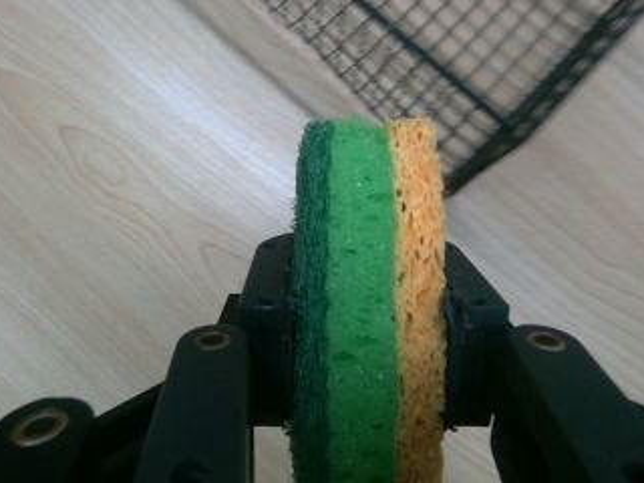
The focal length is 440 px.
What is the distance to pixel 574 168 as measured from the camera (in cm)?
23.0

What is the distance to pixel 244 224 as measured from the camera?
222mm

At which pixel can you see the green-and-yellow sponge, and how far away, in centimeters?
[371,302], 7.0 centimeters

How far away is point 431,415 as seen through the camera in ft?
0.231

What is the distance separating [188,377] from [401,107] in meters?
0.202

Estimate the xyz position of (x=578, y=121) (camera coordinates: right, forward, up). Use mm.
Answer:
(137, 234, 64)

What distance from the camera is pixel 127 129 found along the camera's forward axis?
228mm

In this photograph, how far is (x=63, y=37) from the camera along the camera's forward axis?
0.235 metres

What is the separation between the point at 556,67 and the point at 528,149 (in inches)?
2.01

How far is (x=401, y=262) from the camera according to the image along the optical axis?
73 mm

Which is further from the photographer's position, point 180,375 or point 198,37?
point 198,37

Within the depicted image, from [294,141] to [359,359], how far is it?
17.6cm

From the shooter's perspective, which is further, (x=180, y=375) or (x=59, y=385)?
(x=59, y=385)

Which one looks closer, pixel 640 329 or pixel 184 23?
pixel 640 329

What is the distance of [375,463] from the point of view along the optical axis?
0.067 meters

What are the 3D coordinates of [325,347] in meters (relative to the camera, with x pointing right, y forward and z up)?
(0.000, 0.069, -0.017)

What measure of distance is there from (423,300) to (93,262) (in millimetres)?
196

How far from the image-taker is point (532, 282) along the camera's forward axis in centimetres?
21.9
